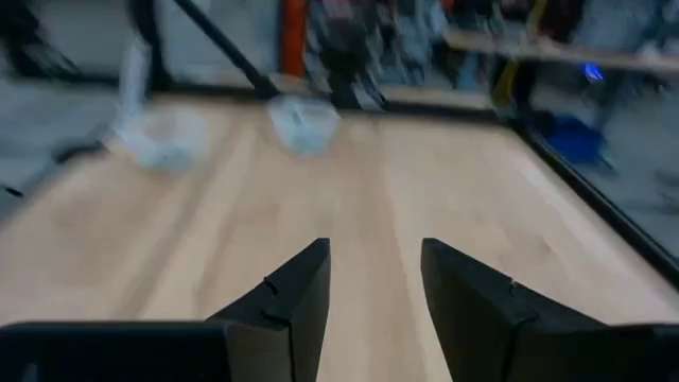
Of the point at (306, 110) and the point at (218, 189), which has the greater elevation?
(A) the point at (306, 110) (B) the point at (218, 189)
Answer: (A) the point at (306, 110)
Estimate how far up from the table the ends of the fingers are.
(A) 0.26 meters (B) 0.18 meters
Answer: (B) 0.18 meters
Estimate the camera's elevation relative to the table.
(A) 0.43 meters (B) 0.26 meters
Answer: (B) 0.26 meters
